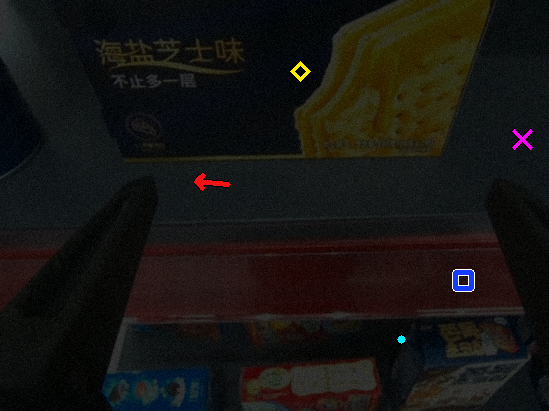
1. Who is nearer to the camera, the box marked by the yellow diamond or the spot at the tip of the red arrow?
the box marked by the yellow diamond
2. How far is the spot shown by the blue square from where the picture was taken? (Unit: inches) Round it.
7 inches
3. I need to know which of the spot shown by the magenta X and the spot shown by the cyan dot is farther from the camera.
the spot shown by the cyan dot
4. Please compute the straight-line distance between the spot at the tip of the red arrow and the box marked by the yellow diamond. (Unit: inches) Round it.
3 inches
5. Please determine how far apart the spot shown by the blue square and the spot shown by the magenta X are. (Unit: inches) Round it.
3 inches
